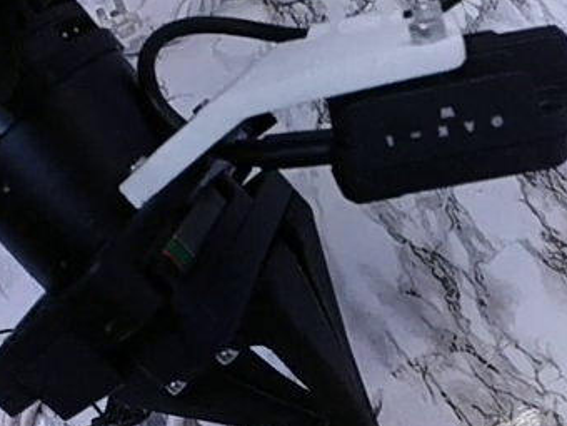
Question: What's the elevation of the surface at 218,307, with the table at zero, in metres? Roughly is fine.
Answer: 0.17 m.

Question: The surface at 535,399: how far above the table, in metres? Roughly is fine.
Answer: 0.00 m.

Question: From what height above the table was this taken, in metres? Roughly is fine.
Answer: 0.27 m.

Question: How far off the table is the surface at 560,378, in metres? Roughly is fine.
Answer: 0.00 m.

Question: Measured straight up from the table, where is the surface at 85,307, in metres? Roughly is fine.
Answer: 0.18 m.

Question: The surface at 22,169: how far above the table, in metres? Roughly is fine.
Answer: 0.18 m.

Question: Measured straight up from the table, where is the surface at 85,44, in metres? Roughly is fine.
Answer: 0.18 m.

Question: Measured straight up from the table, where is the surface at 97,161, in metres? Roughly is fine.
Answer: 0.17 m.

